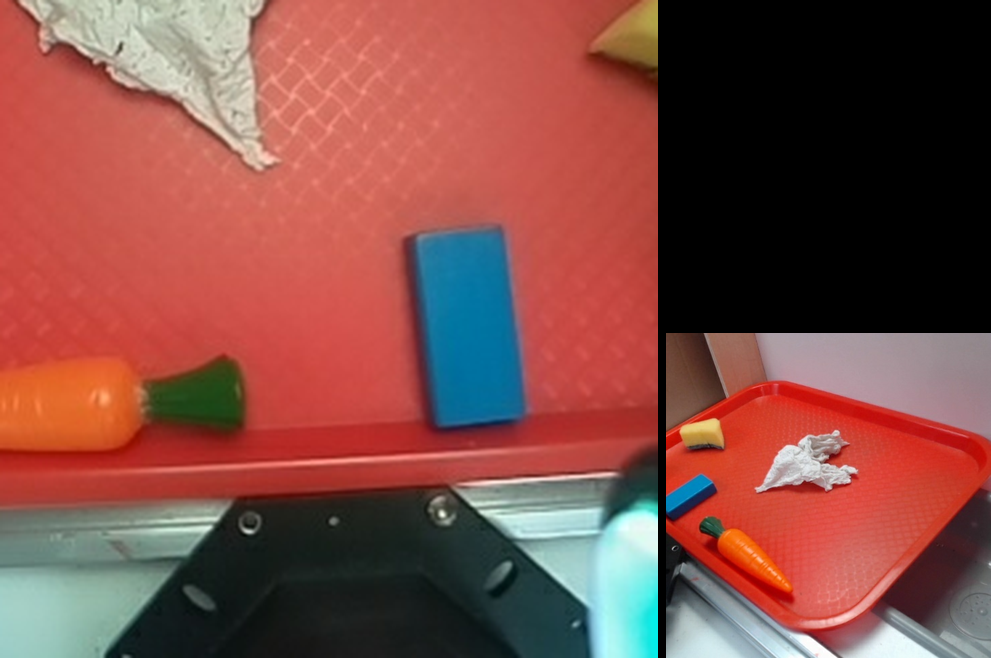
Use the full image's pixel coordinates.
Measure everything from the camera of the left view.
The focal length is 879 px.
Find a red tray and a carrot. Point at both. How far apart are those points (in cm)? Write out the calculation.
Red tray: at (277, 463), depth ≈ 26.6 cm
Carrot: at (46, 401), depth ≈ 26.7 cm
Difference in the image plane ≈ 7.3 cm
Depth difference = 26.7 − 26.6 = 0.1 cm
Distance = √(difference in the image plane² + depth difference²) = √(7.3² + 0.1²) = 7.3 cm
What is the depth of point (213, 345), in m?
0.285
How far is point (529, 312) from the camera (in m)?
0.290
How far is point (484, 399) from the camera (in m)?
0.273
